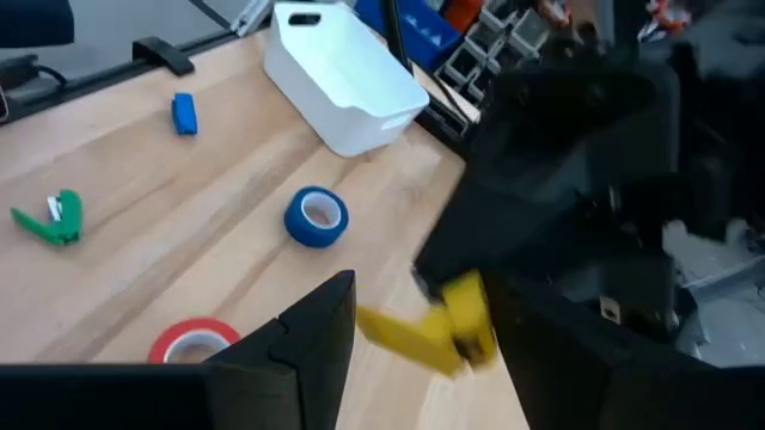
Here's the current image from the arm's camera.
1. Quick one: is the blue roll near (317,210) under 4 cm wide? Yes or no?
No.
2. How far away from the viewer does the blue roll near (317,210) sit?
39.6 cm.
